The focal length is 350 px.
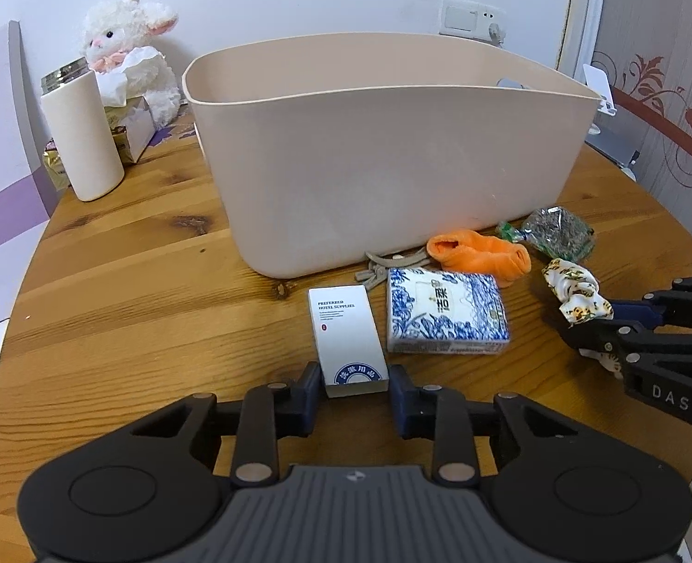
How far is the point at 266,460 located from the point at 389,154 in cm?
14.0

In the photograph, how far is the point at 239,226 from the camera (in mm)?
180

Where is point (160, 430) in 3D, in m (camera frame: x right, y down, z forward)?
(-0.051, 0.040, 0.079)

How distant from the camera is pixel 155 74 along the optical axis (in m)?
0.37

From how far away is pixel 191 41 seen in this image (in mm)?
435

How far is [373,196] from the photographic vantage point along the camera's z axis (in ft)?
0.57

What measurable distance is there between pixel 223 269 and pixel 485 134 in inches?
7.21

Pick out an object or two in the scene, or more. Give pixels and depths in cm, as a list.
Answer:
- beige strap (384, 267): 21.0 cm
- floral cloth scrunchie (578, 292): 16.7 cm
- orange sock (481, 255): 20.0 cm
- white plush lamb (133, 60): 32.7 cm
- blue-and-white patterned box (444, 315): 17.0 cm
- cream thermos (85, 139): 25.2 cm

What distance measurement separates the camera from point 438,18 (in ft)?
1.74

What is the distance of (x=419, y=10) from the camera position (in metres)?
0.51

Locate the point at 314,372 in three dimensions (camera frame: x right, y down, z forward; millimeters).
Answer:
(-13, 37, 138)

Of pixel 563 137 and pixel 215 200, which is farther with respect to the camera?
pixel 215 200

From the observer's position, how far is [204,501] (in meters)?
0.05

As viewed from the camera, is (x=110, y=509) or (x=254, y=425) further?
(x=254, y=425)

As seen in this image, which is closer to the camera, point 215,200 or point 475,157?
point 475,157

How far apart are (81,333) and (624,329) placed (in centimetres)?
32.8

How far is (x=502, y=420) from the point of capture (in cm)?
8.1

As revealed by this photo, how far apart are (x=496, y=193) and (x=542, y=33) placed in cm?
78.0
